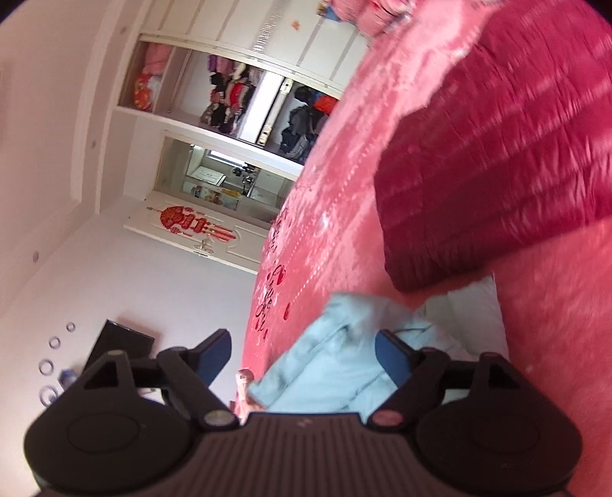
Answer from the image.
[request] Where in the image do you see the dark red puffer jacket, and how far from the camera (in m)?
[reply] x=505, y=153, 0.17 meters
